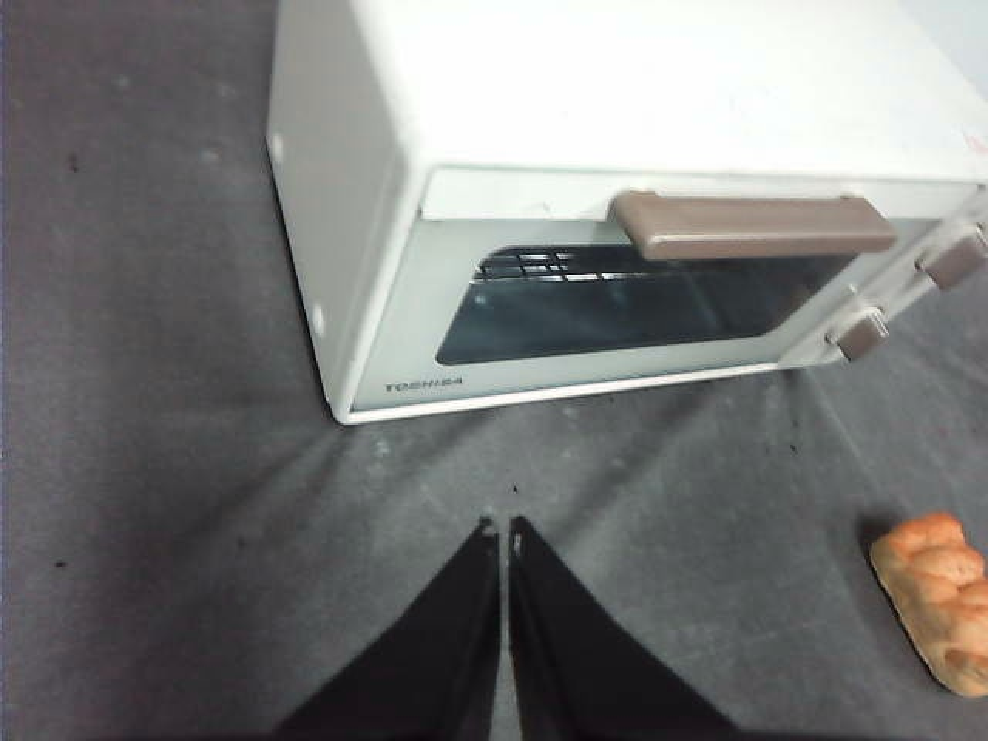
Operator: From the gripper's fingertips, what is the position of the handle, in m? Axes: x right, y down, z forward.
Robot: 0.057, -0.078, 0.116
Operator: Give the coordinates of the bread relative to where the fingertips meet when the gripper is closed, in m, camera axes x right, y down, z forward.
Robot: 0.255, 0.095, 0.289
